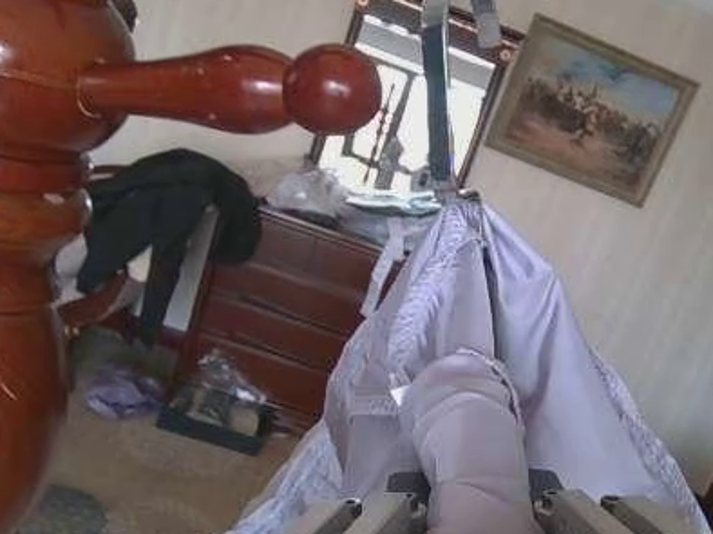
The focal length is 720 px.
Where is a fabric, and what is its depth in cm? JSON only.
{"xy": [151, 205], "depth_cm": 248.4}
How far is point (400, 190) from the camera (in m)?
3.264
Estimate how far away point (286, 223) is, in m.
2.858
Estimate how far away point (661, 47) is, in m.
3.208
